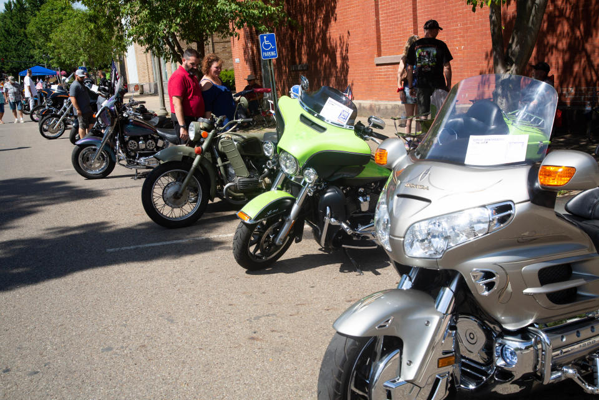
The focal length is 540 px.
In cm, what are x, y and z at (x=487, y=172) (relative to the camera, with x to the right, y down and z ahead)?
(79, -12, 229)

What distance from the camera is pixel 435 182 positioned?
2.32 meters

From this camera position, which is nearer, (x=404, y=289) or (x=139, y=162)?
(x=404, y=289)

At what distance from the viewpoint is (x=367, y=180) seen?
4.59 metres

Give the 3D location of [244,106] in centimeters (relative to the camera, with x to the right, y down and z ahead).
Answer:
(-60, -102, 595)

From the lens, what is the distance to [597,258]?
2.44m

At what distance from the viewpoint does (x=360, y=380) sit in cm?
229

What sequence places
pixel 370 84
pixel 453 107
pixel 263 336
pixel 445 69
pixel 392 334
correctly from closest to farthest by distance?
pixel 392 334 → pixel 453 107 → pixel 263 336 → pixel 445 69 → pixel 370 84

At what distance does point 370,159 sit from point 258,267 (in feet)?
4.39

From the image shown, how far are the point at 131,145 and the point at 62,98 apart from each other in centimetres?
966

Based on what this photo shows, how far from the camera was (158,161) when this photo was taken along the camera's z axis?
21.6ft

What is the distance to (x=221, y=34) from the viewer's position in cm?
1511

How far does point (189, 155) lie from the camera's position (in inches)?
243

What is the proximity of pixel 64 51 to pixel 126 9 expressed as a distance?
36304 mm

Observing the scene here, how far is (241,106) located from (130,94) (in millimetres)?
45017

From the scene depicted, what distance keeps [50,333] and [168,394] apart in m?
1.34

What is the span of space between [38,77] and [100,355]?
64744mm

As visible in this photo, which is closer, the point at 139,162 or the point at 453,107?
the point at 453,107

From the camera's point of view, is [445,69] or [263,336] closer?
[263,336]

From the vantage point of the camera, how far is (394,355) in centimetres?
220

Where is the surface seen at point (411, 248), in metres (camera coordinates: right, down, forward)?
(0.47, 0.20, 2.26)

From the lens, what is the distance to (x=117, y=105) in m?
9.43

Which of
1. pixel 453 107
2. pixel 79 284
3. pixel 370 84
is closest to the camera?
pixel 453 107
